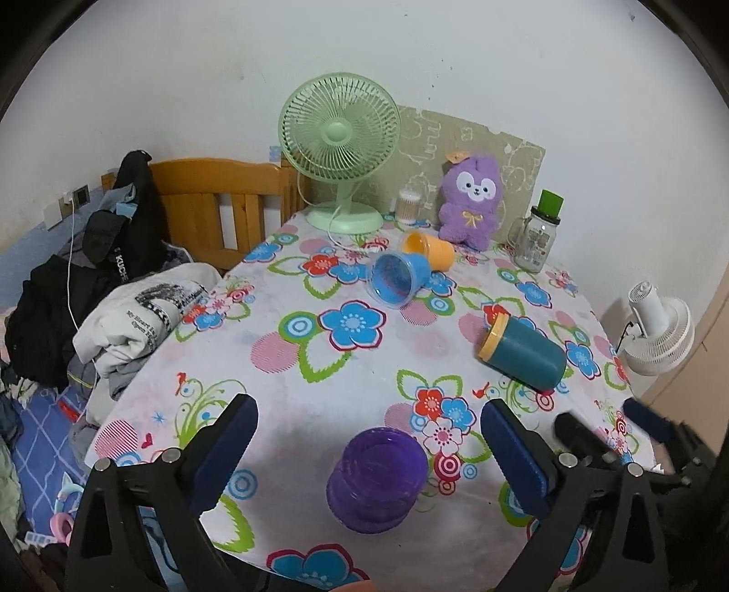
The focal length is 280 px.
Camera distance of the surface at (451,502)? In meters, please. 0.196
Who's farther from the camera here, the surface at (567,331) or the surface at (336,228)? surface at (336,228)
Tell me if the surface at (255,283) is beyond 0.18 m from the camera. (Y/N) Y
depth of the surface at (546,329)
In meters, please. 0.400
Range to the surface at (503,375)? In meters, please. 0.315
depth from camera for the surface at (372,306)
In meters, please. 0.388
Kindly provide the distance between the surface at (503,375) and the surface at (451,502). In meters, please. 0.177
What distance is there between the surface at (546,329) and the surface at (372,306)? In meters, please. 0.295
